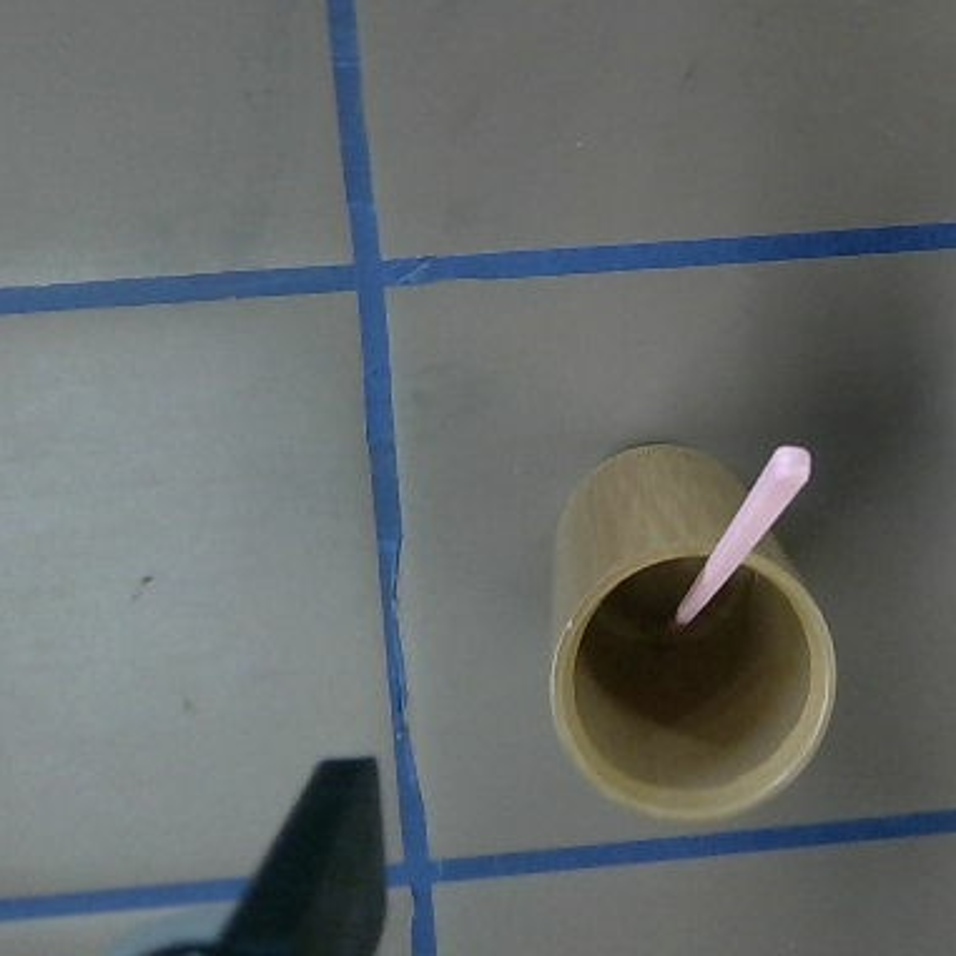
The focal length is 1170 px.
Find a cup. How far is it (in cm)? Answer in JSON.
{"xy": [691, 723], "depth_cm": 38.2}
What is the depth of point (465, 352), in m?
0.44
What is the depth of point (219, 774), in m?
0.46
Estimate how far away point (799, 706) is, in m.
0.34
